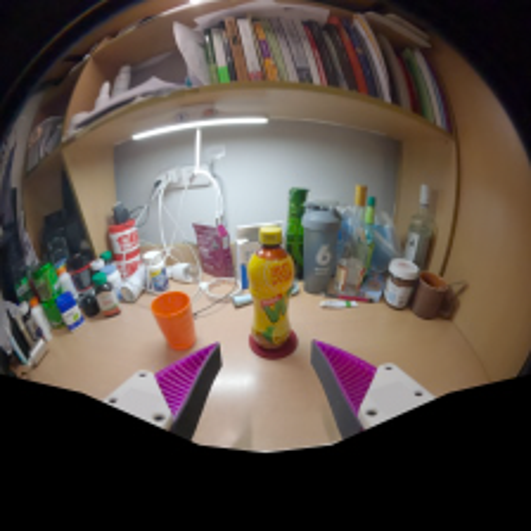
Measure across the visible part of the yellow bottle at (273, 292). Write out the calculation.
Physical size ≈ 4.9 cm
Endpoints: (252, 293), (288, 292)
Apparent size = √((288 - 252)² + (293 - 292)²) = 36 px
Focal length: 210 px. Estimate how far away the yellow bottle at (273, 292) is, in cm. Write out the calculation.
Distance = focal length × physical size / apparent size = 210 × 4.9 / 36 = 28.6 cm
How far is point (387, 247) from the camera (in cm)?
51.7
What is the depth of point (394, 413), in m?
0.051
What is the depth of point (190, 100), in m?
0.276
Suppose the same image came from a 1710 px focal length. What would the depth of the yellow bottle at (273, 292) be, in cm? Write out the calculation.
Distance = focal length × physical size / apparent size = 1710 × 4.9 / 36 = 232.8 cm
